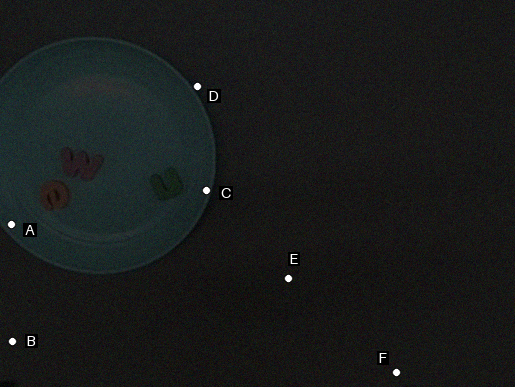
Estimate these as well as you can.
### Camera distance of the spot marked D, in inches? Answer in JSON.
{"estimate_in": 21.6}

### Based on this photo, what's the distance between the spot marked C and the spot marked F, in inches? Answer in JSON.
{"estimate_in": 9.6}

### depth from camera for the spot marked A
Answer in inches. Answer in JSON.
{"estimate_in": 21.6}

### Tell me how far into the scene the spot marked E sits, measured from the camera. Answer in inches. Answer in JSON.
{"estimate_in": 22.9}

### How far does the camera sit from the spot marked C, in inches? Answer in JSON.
{"estimate_in": 21.4}

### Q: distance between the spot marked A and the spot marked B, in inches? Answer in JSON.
{"estimate_in": 4.6}

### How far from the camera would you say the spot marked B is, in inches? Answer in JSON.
{"estimate_in": 23.3}

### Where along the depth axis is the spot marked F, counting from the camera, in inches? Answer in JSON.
{"estimate_in": 23.6}

